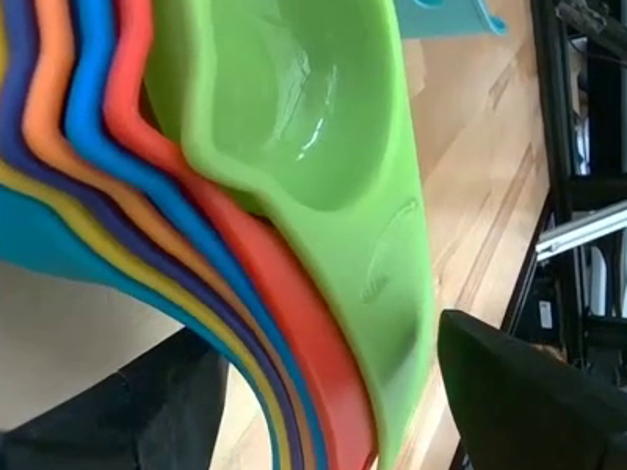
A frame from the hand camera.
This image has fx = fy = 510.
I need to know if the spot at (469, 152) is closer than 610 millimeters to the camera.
Yes.

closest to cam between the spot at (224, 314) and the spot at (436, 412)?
In this photo, of the spot at (224, 314) and the spot at (436, 412), the one closer to the camera is the spot at (224, 314).

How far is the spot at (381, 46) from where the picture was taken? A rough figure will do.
The spot at (381, 46) sits 102 millimeters from the camera.

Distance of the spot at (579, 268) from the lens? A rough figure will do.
The distance from the camera to the spot at (579, 268) is 674 millimeters.

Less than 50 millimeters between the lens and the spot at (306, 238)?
No.

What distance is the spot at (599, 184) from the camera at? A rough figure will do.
The distance between the lens and the spot at (599, 184) is 603 millimeters.

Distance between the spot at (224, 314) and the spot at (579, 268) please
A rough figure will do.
The estimated distance from the spot at (579, 268) to the spot at (224, 314) is 690 millimeters.

